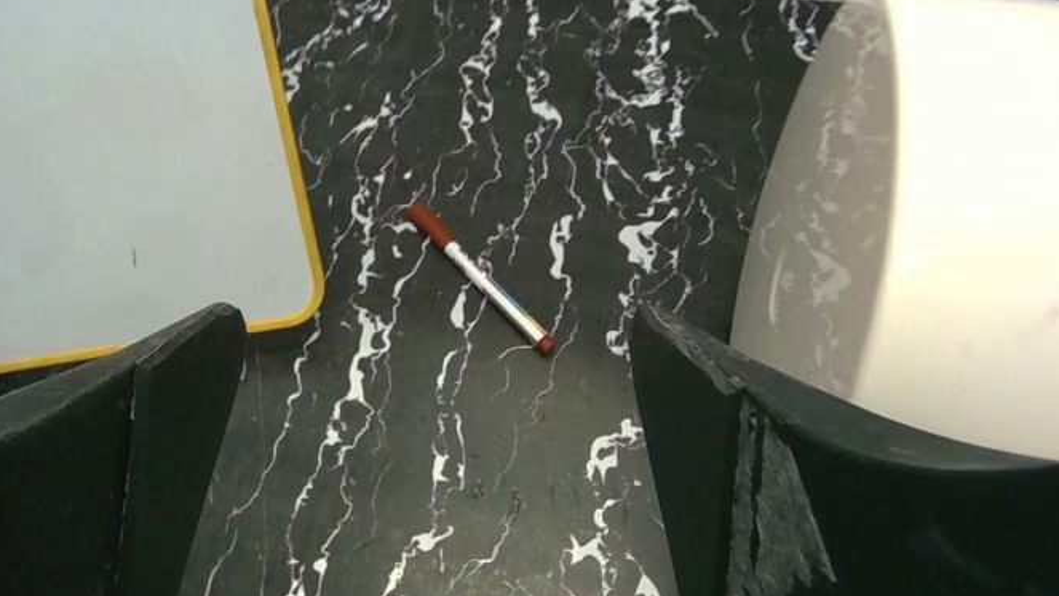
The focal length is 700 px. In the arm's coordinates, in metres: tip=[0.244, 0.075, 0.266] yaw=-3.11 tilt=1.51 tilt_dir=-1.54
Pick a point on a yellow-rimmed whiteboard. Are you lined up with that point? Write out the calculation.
Yellow-rimmed whiteboard: at (47, 178)
Spot straight below the gripper: (488, 568)
Gap right in the image: about -0.230 m
Gap up in the image: about 0.178 m
Image right, in the arm's axes = (cos(yaw), sin(yaw)) = (cos(-3.11), sin(-3.11)) = (-1.000, -0.032)
Image up, in the arm's axes = (-sin(yaw), cos(yaw)) = (0.032, -1.000)
Move = gap right * image right + gap up * image up = -0.230 * (-1.000, -0.032) + 0.178 * (0.032, -1.000) = (0.236, -0.171) m
Target = tip + move = (0.244, 0.075) + (0.236, -0.171) = (0.480, -0.096) m
Length of the move = sqrt(0.236^2 + (-0.171)^2) = 0.291 m
Lined up (within 0.02 m)? 0.291 >= 0.02, so no
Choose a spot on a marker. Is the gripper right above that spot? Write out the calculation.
Marker: at (432, 226)
Spot straight below the gripper: (488, 568)
Gap right in the image: about -0.031 m
Gap up in the image: about 0.214 m
Image right, in the arm's axes = (cos(yaw), sin(yaw)) = (cos(-3.11), sin(-3.11)) = (-1.000, -0.032)
Image up, in the arm's axes = (-sin(yaw), cos(yaw)) = (0.032, -1.000)
Move = gap right * image right + gap up * image up = -0.031 * (-1.000, -0.032) + 0.214 * (0.032, -1.000) = (0.038, -0.213) m
Target = tip + move = (0.244, 0.075) + (0.038, -0.213) = (0.282, -0.138) m
Length of the move = sqrt(0.038^2 + (-0.213)^2) = 0.216 m
Lined up (within 0.02 m)? 0.216 >= 0.02, so no
